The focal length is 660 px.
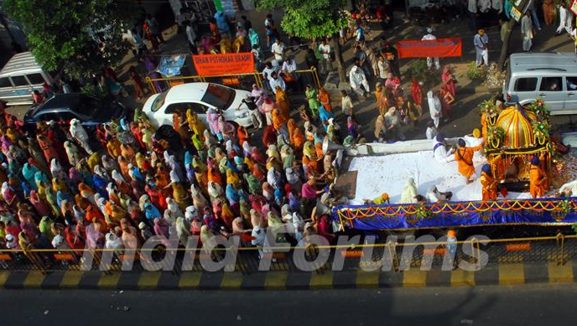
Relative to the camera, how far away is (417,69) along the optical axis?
1891 cm

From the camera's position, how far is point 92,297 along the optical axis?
49.2 feet

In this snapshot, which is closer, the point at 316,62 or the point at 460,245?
the point at 460,245

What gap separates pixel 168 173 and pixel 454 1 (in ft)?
38.6

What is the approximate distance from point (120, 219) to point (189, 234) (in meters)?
1.86

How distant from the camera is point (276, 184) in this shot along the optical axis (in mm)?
14764

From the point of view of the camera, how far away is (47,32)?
20088 millimetres

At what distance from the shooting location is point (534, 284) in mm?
12868

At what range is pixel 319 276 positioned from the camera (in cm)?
1401

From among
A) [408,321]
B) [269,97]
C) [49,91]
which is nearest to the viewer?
[408,321]

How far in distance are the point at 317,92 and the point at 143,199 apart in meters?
6.69

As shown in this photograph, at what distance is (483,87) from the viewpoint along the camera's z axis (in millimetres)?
18559

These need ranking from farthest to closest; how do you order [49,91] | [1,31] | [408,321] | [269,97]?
[1,31] → [49,91] → [269,97] → [408,321]

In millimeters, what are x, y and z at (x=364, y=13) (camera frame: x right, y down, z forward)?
(2597, -5109, 22607)

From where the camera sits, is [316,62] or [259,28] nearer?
[316,62]

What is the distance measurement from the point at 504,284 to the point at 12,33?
22412 millimetres

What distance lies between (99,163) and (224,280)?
5394 mm

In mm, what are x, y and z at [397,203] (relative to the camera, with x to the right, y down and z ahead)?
(2294, 844, 13848)

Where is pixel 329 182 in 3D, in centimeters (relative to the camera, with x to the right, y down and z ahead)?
(92, 44, 1493)

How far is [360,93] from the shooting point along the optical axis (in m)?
19.3

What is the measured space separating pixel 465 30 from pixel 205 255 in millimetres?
12171

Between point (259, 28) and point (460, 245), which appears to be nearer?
point (460, 245)

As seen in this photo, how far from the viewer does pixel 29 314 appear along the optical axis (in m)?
15.0
